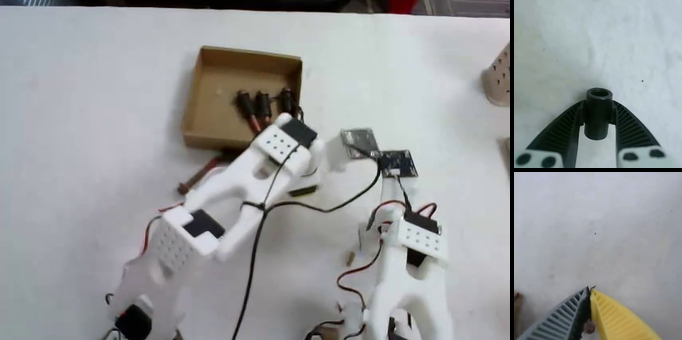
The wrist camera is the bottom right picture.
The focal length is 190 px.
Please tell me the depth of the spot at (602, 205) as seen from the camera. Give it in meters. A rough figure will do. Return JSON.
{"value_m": 0.13}
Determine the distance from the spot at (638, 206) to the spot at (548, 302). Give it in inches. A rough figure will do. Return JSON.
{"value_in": 4}
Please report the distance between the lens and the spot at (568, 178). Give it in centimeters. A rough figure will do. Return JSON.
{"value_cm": 13}
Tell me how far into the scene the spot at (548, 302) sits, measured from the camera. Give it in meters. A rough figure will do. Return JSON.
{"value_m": 0.17}
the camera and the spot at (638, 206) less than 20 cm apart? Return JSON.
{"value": true}
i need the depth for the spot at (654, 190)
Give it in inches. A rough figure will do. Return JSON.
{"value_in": 5}
